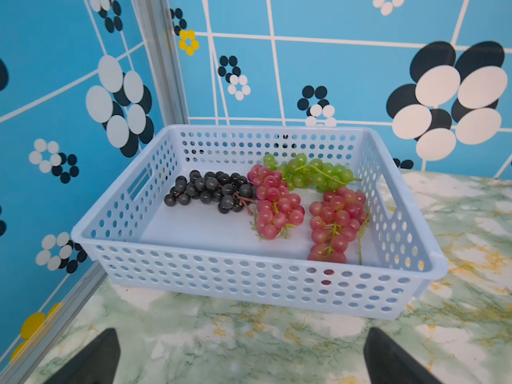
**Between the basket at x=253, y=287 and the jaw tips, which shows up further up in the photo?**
The basket at x=253, y=287

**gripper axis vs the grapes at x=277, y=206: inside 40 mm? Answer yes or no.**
No

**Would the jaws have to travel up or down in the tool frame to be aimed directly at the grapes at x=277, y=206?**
Down

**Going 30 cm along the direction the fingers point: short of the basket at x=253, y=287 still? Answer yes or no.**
No

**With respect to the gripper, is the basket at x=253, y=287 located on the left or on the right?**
Right

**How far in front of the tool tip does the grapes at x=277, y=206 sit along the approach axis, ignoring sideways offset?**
23.4 cm

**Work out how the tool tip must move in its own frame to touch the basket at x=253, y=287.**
Right 1.7 cm / down 9.7 cm / forward 12.3 cm

